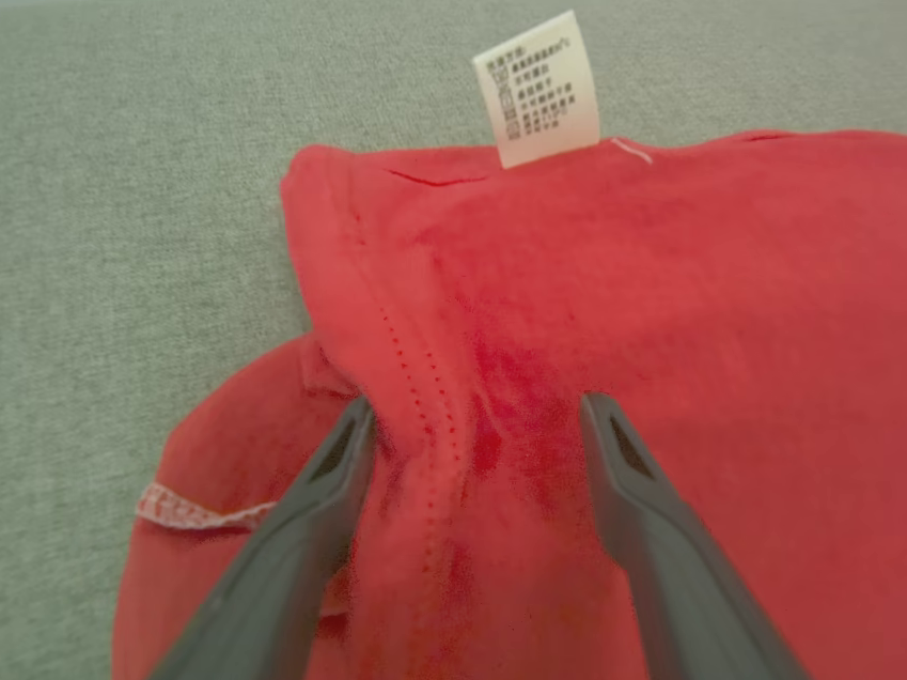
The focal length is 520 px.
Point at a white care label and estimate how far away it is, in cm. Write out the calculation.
Position in the image: (532, 70)
Edge pixels: (522, 33), (556, 153)
Span in pixels = √((556 − 522)² + (153 − 33)²) = 125 px
Real span ≈ 2.8 cm
Distance from the camera = focal length × real span ÷ span in pixels = 520 × 2.8 ÷ 125 = 11.6 cm
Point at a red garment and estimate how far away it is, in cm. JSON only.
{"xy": [874, 483], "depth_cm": 11.3}
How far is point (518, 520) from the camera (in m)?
0.103
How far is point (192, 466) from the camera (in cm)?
9.7
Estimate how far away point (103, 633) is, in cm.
9.7
